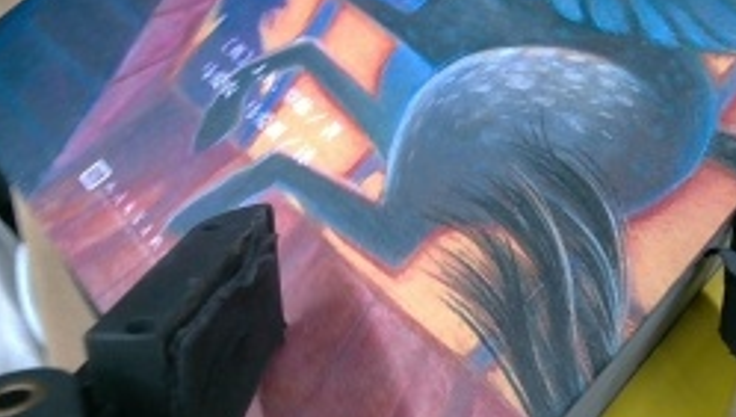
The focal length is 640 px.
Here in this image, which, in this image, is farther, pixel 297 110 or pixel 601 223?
pixel 297 110

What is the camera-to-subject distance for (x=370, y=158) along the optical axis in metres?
0.114

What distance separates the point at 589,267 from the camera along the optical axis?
0.091 m

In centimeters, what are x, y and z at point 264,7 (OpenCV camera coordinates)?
(-2.2, -4.4, 14.4)

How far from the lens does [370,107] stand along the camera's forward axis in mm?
120

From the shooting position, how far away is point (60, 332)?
20.7cm

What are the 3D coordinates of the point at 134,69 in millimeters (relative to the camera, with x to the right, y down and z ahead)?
(-49, -30, 142)

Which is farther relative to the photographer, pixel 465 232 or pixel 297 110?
pixel 297 110

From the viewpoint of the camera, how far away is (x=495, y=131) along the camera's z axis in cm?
10.8

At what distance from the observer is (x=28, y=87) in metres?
0.159

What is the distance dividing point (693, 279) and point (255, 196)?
67 millimetres

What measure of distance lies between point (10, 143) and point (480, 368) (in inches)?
4.50

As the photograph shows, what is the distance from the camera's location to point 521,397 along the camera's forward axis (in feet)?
0.283

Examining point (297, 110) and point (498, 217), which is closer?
point (498, 217)

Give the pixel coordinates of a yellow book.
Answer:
(687, 409)

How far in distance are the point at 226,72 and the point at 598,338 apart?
0.086 meters

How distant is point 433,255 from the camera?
101 millimetres

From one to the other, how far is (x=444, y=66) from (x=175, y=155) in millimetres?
51
